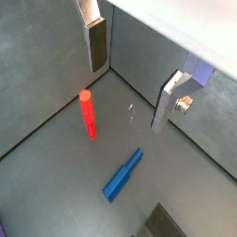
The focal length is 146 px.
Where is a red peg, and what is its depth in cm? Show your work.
Pixel: (88, 115)
Edge pixels: (84, 89), (92, 138)
Size in the image = sqrt((92 - 84)**2 + (138 - 89)**2) = 50 px
Real size ~ 10.0 cm
Distance = focal length * real size / size in the image = 146 * 10.0 / 50 = 29.2 cm
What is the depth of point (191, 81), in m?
0.09
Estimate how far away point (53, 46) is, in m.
0.35
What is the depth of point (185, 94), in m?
0.10
